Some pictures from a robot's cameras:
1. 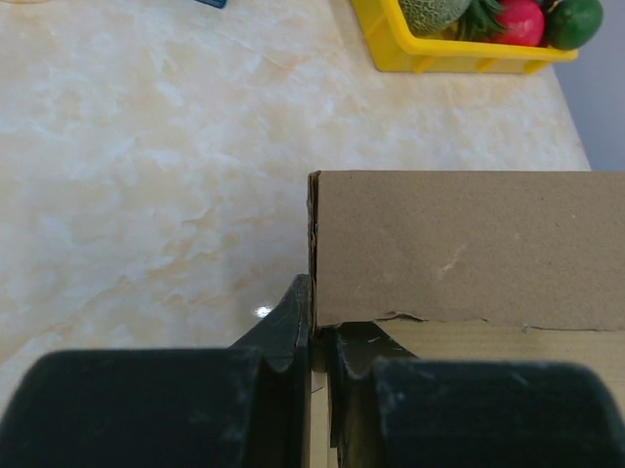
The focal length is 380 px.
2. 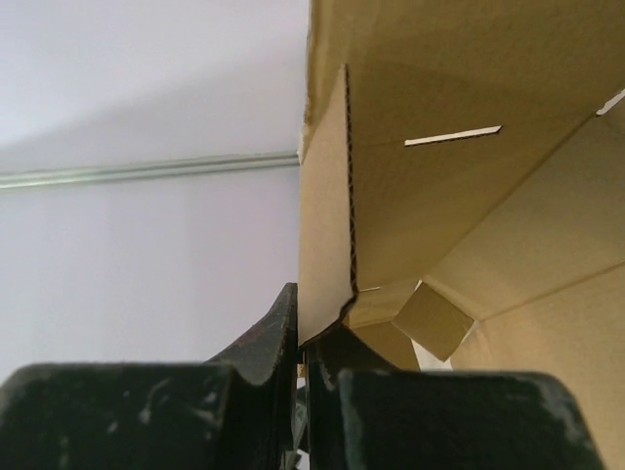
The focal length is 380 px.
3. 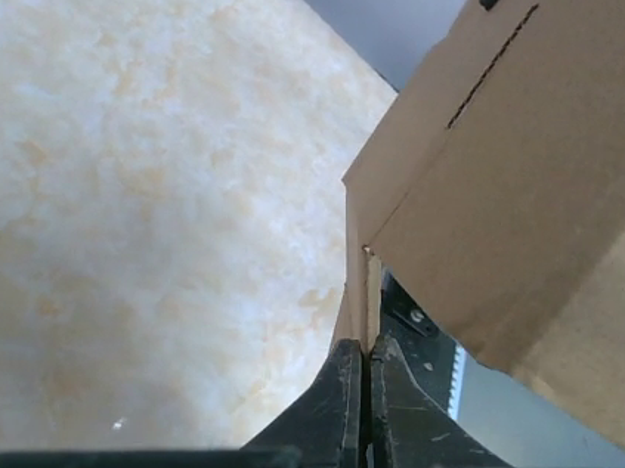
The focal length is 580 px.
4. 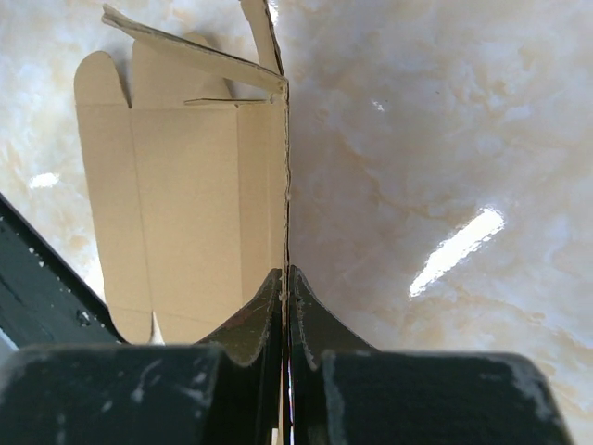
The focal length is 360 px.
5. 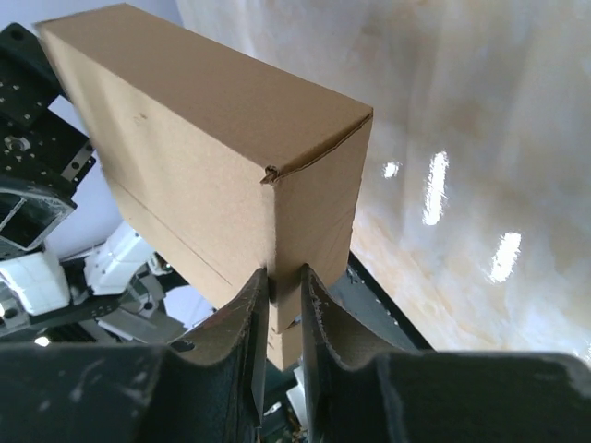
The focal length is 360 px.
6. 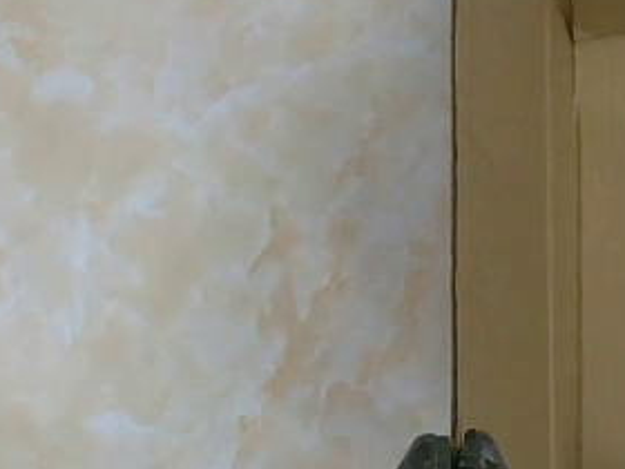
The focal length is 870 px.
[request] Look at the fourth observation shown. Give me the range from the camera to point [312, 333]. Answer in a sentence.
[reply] Its depth is about 83 mm.
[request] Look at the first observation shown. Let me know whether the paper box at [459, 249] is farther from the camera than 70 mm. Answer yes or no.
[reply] Yes
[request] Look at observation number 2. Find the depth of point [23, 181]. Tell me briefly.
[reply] 826 mm or so.
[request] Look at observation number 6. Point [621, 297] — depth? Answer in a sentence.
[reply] I'd say 303 mm.
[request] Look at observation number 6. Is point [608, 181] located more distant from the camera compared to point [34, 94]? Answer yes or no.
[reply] No
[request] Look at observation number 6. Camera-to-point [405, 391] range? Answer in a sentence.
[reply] That's 317 mm.
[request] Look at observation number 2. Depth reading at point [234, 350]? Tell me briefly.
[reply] 85 mm or so.
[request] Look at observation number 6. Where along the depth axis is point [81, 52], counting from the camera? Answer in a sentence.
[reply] That's 373 mm.
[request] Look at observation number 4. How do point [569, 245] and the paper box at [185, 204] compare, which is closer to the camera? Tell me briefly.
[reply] Closer: point [569, 245]
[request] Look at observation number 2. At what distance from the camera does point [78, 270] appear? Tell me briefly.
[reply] About 799 mm.
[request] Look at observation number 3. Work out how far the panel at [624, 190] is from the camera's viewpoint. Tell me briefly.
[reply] 96 mm, roughly.
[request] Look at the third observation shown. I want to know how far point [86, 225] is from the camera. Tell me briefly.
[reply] Somewhere near 412 mm.
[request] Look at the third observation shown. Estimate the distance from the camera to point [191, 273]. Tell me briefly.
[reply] About 445 mm.
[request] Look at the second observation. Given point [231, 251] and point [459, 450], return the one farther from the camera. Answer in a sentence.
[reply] That's point [231, 251].
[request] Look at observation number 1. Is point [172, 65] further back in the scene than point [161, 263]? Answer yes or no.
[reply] Yes
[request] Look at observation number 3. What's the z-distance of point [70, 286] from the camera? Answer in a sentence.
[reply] It's roughly 384 mm from the lens.
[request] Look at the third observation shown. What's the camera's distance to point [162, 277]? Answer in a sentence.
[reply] It's about 429 mm away.
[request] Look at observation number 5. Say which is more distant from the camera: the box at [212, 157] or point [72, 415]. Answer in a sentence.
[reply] That's the box at [212, 157].
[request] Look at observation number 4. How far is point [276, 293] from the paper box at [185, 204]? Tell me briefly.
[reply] Estimated: 192 mm.
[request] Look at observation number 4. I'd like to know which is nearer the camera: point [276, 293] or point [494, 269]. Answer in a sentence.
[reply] Point [276, 293] is closer to the camera.
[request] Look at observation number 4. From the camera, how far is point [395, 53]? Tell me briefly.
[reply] About 211 mm from the camera.
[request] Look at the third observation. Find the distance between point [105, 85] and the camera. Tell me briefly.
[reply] Somewhere near 482 mm.
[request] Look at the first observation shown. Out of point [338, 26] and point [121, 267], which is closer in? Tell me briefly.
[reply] Should be point [121, 267].
